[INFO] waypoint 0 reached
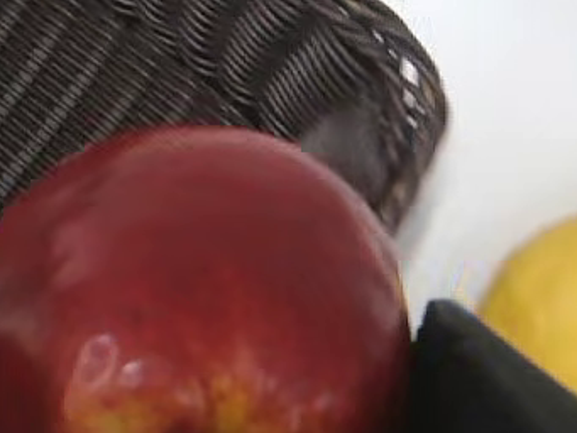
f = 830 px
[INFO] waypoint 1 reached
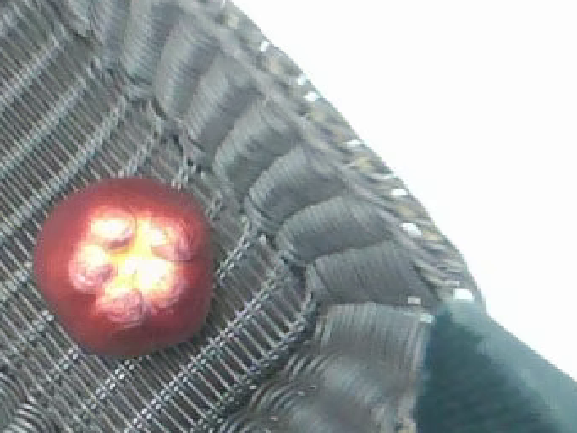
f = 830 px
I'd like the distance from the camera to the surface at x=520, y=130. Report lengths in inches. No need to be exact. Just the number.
15
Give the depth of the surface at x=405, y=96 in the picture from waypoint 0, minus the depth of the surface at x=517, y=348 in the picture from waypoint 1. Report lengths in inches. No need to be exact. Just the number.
6
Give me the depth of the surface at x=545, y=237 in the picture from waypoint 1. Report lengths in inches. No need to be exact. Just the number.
15
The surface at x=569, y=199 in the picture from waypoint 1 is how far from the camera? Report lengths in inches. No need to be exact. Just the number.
15
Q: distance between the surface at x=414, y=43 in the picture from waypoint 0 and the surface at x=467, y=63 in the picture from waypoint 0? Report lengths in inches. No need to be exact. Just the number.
3
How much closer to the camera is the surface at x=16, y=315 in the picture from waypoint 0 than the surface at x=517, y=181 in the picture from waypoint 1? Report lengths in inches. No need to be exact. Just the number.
11
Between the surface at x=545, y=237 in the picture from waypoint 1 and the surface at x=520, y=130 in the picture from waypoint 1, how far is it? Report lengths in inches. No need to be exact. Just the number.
2
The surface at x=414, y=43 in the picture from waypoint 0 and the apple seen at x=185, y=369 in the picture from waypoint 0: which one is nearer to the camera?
apple seen at x=185, y=369 in the picture from waypoint 0
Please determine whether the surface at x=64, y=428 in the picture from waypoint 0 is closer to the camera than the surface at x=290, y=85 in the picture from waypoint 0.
yes
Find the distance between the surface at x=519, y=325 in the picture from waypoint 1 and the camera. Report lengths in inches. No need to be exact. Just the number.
15
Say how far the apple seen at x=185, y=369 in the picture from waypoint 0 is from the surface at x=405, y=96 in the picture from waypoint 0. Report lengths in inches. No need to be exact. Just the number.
7
